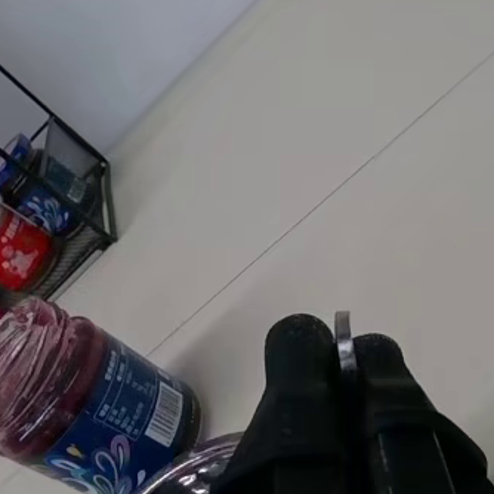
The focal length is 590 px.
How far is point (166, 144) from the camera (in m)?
0.513
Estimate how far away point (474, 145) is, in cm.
25.0
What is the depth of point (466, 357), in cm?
19.1
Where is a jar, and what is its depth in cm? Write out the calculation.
Location: (58, 394)
Endpoints: (36, 469), (120, 342)
Size in the image = sqrt((120 - 36)^2 + (469 - 342)^2) = 152 px
Actual size: about 5.9 cm
Depth = focal length * actual size / size in the image = 590 * 5.9 / 152 = 22.9 cm
